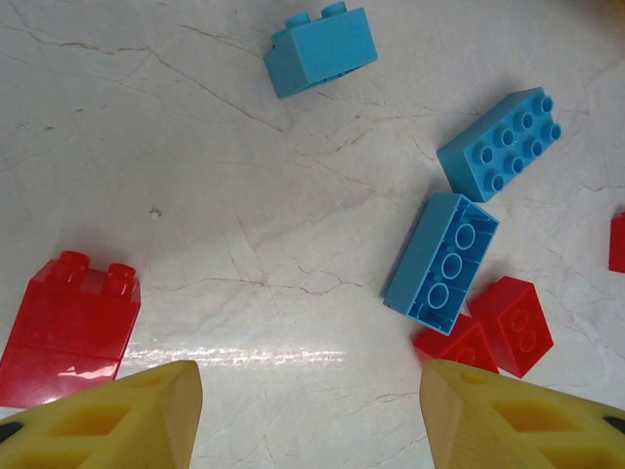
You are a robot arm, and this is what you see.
If a person described the small blue brick located at (320,49) as being to the left of the loose red brick located at (68,322) here, did they get it right? -> no
With the camera turned upside down around its lens axis, which side of the loose red brick located at (68,322) would the small blue brick located at (320,49) be on, right or left? -> left
Using screen coordinates where y increases downward, is the dy needed to move a cursor from the small blue brick located at (320,49) to the loose red brick located at (68,322) negative or positive? -> positive
